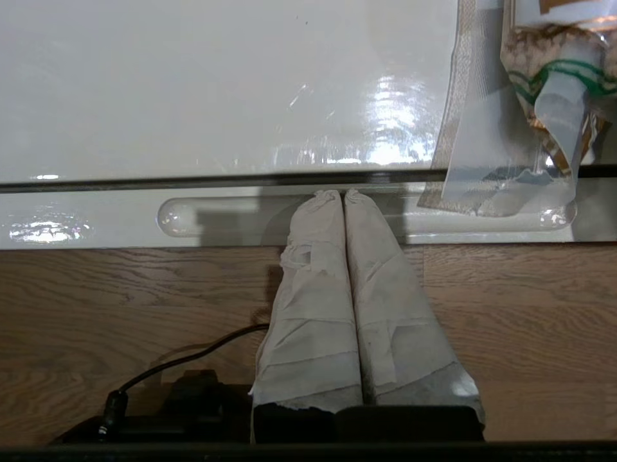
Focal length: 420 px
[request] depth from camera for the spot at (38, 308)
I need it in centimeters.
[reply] The camera is 78.8 cm from the spot at (38, 308).
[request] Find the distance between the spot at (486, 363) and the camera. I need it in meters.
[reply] 0.722 m.
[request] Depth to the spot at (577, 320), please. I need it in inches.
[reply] Maybe 27.7 in.
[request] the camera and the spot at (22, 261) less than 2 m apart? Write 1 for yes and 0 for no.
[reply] 1
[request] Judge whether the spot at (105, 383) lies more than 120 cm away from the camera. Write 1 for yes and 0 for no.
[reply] 0
